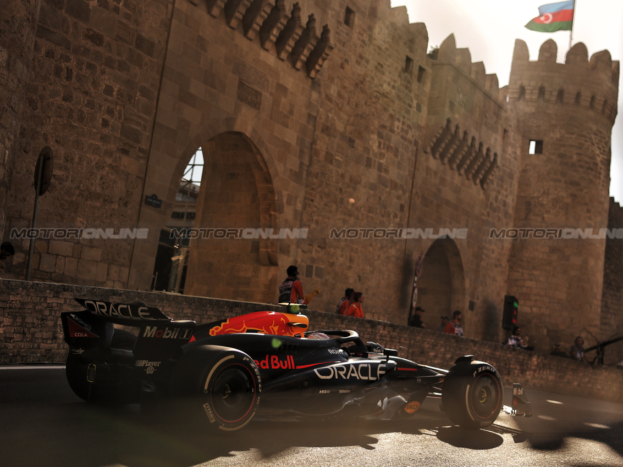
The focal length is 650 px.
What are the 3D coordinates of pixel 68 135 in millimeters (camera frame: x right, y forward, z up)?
(-3578, 9641, 1437)

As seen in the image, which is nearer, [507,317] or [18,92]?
[18,92]

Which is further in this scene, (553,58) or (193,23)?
(553,58)

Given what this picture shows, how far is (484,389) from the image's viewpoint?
5.93 m

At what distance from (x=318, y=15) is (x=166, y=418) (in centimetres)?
1175

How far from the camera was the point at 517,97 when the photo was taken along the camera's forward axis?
973 inches

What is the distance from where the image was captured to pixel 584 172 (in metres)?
24.4

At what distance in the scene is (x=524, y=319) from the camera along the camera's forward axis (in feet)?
78.9

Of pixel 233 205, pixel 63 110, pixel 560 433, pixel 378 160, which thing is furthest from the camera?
pixel 378 160

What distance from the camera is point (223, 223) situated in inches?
552

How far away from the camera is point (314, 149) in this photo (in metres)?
14.9

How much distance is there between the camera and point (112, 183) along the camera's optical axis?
33.7 ft

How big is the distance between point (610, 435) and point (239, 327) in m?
4.29

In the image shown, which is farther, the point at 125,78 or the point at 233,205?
the point at 233,205

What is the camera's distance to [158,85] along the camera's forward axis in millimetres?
10974

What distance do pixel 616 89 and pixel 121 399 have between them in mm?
26102

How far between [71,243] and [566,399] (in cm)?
964

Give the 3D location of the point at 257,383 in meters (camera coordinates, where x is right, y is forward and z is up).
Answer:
(-0.36, 4.31, -0.99)

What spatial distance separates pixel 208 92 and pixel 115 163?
248 centimetres

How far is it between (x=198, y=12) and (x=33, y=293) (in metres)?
7.07

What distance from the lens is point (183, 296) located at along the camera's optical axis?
794cm

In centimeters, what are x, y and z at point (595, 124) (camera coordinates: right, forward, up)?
(1083, 2477, 417)

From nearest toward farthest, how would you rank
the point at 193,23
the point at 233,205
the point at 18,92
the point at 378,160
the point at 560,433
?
the point at 560,433, the point at 18,92, the point at 193,23, the point at 233,205, the point at 378,160
